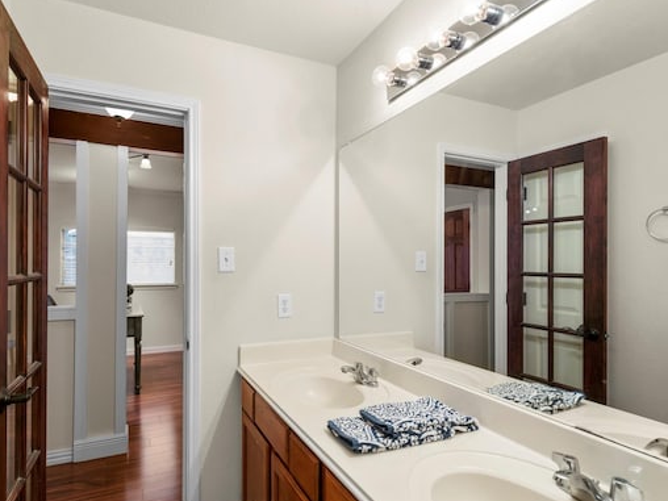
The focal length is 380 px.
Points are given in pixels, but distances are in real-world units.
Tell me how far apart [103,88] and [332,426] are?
165cm

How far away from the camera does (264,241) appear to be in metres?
1.93

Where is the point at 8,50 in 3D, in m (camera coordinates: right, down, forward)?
(-0.96, -0.59, 1.04)

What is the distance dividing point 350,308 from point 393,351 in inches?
14.3

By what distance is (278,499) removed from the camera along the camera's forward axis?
1.39m

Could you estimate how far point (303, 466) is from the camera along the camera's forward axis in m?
1.19

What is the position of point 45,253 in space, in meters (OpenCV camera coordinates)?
(-1.22, 0.01, 1.49)

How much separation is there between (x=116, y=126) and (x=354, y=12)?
5.98 ft

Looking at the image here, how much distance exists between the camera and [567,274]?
1089mm

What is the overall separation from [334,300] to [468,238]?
90 centimetres

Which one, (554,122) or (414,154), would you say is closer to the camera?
(554,122)

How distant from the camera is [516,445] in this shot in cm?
113

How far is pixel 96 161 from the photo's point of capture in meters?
2.50

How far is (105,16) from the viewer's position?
1.59 m

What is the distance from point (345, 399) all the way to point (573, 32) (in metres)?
1.48

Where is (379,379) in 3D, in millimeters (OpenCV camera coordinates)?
(198, 583, 1731)

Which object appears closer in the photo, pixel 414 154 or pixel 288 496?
pixel 288 496

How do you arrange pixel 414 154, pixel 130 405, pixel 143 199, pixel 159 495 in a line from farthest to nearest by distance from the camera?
pixel 143 199
pixel 130 405
pixel 159 495
pixel 414 154

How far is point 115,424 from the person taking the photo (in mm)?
2527

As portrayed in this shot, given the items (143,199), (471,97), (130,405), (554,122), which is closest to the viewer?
(554,122)

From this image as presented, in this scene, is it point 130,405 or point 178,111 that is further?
point 130,405

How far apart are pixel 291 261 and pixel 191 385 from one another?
787 millimetres

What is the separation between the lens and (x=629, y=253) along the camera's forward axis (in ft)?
3.12
